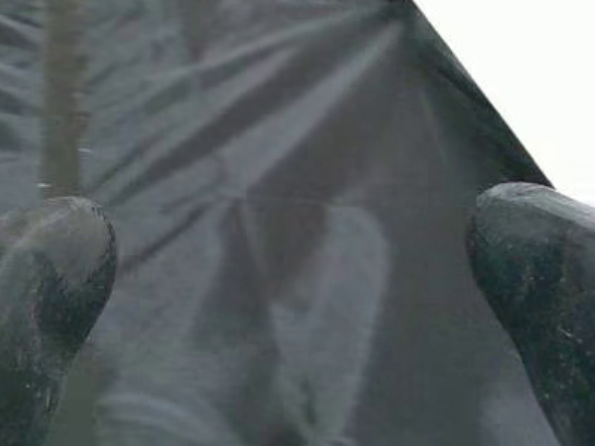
[request] Find the depth of the point at (86, 12). Answer in mm.
[reply] 366 millimeters
[request] Find the depth of the point at (278, 50). Answer in mm.
[reply] 360 millimeters
[request] Find the depth of the point at (256, 362). Answer in mm.
[reply] 219 millimeters
[request] Find the depth of the point at (385, 236). Answer in mm.
[reply] 273 millimeters
[request] Find the depth of the point at (427, 150). Answer in mm.
[reply] 320 millimeters
[request] Find the depth of the point at (507, 204). Answer in mm.
[reply] 94 millimeters
[request] How far into the scene is the point at (163, 346), counting from the camera (mm)?
[reply] 217 millimeters
